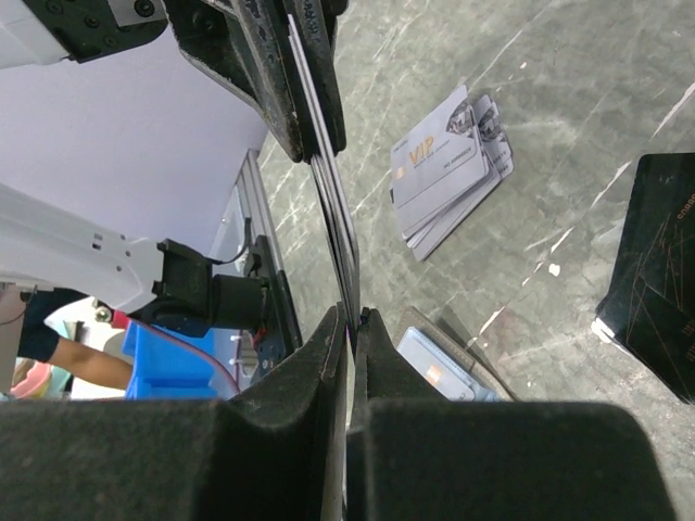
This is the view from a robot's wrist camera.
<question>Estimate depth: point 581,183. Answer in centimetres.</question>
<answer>23.0 centimetres.</answer>
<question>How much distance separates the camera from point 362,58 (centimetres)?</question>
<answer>46.7 centimetres.</answer>
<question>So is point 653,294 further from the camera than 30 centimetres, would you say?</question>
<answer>No.</answer>
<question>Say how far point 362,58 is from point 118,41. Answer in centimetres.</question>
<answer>27.9 centimetres.</answer>
